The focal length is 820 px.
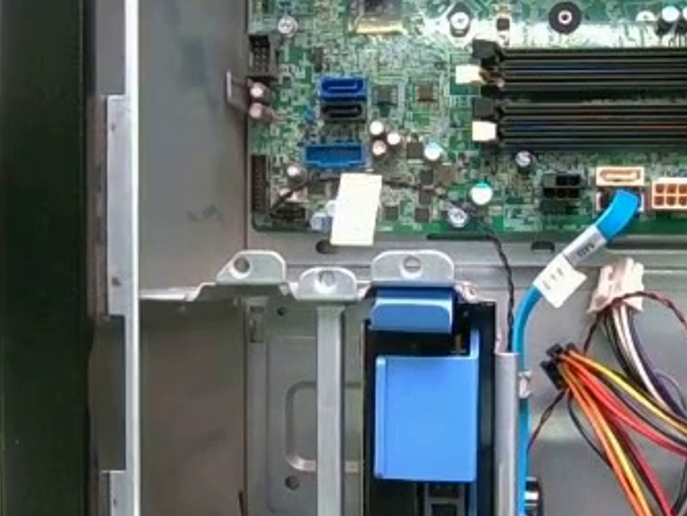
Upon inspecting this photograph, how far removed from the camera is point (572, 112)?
295mm

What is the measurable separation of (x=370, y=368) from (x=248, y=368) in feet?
0.558

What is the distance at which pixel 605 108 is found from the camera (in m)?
0.293

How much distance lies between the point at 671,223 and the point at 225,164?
0.540 feet

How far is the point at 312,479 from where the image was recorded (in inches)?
12.97

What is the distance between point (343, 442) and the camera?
17.6cm

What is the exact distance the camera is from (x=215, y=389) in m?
0.294

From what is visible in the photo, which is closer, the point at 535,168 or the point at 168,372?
the point at 168,372

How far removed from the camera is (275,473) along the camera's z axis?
0.332 metres

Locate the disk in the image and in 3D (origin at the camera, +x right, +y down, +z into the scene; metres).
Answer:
[426, 409], at (0.017, 0.032, 0.168)

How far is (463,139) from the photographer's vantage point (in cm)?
30.6

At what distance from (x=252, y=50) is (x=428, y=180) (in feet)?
0.274

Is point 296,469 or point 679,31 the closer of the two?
point 679,31

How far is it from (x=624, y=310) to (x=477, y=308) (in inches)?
5.42

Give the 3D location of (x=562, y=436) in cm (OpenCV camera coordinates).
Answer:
(8.6, 7.0, 31.3)

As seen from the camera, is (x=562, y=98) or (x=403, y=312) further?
(x=562, y=98)

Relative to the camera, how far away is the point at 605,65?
0.293 metres

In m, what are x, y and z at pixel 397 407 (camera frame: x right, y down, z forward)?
(0.011, 0.031, 0.169)
